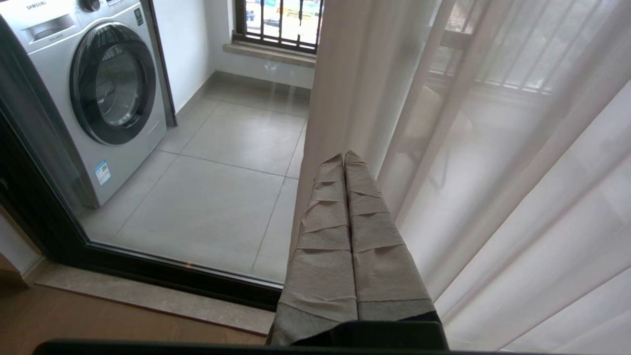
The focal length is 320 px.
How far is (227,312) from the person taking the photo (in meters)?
1.14

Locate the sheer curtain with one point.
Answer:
(518,197)

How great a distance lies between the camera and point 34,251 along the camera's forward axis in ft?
3.67

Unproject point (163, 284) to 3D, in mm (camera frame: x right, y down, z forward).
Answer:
(-577, 368, 1177)

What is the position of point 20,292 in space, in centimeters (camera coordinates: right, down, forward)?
(-105.7, 37.5, 111.9)

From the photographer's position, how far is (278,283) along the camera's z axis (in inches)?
47.12

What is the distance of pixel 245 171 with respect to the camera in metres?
1.69

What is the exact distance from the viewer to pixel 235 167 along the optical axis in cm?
170.4

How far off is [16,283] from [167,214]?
55.3 centimetres

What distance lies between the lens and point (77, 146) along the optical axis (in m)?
1.15

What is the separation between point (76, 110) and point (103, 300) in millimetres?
683

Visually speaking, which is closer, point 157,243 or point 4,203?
point 4,203

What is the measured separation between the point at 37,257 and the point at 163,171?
631 millimetres

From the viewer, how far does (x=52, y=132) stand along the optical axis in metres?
1.05

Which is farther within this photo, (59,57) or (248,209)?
(248,209)

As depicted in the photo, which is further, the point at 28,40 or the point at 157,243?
the point at 157,243

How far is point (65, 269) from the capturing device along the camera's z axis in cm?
117.5

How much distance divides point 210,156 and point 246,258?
67.2cm
